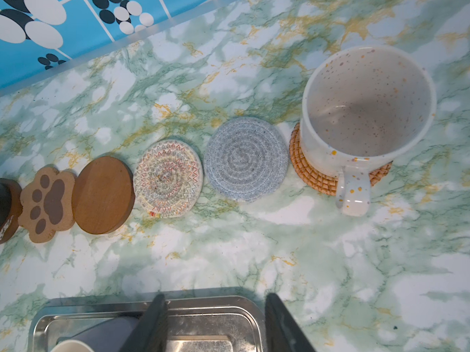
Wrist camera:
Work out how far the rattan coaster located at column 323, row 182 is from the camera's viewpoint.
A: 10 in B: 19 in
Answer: A
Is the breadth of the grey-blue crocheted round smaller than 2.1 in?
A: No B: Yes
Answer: A
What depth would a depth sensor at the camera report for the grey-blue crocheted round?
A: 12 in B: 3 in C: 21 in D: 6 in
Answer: A
